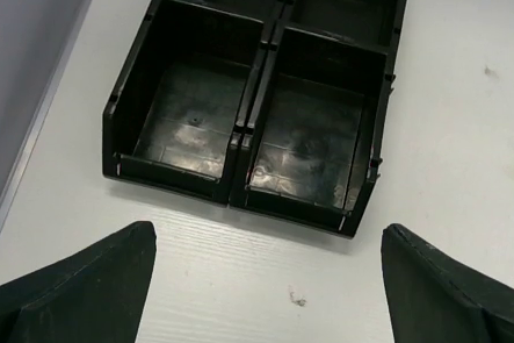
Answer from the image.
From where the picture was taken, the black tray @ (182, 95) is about 47.0 cm away.
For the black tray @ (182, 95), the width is 11.5 cm.
